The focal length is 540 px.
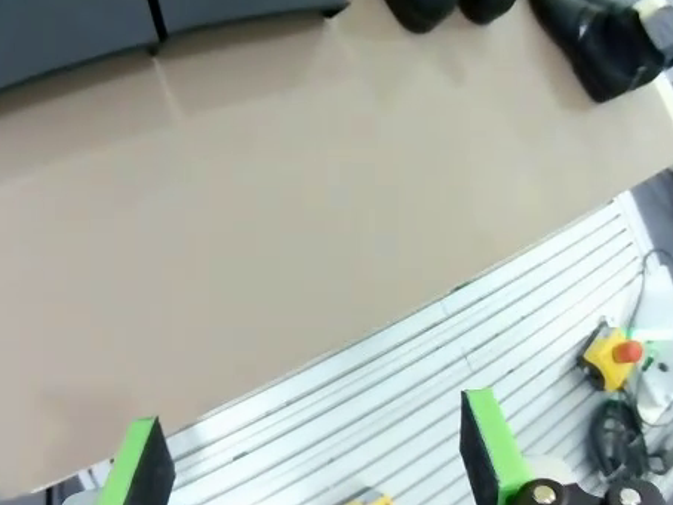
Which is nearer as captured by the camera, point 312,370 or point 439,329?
point 312,370

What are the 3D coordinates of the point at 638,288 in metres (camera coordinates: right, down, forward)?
(0.580, 0.065, 0.923)

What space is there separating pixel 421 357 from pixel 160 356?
0.379 meters

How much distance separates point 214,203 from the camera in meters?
0.524

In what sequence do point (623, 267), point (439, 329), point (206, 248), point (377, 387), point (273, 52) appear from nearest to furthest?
1. point (206, 248)
2. point (273, 52)
3. point (377, 387)
4. point (439, 329)
5. point (623, 267)

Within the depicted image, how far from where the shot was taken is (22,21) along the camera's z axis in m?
0.412

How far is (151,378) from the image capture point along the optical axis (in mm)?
464

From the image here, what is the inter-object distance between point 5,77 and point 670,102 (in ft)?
4.985

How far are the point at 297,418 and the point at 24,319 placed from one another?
0.348 meters

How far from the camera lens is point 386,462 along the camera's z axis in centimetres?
67.0

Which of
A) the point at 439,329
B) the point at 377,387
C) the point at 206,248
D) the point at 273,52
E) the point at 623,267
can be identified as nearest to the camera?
the point at 206,248

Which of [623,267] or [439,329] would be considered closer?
[439,329]

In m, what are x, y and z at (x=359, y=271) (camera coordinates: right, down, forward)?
(0.024, 0.020, 0.566)

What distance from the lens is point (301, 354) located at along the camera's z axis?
523 millimetres

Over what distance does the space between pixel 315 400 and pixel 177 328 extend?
0.789ft

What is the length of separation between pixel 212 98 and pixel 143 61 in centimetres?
8.8

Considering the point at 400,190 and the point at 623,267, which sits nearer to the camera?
the point at 400,190

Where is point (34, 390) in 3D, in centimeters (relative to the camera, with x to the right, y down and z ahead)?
(-27.1, 12.4, 42.1)

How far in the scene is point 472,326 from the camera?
30.05 inches

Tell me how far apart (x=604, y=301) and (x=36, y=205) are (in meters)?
0.883

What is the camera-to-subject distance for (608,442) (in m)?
0.782

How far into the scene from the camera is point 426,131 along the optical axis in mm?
643

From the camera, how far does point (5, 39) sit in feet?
1.330
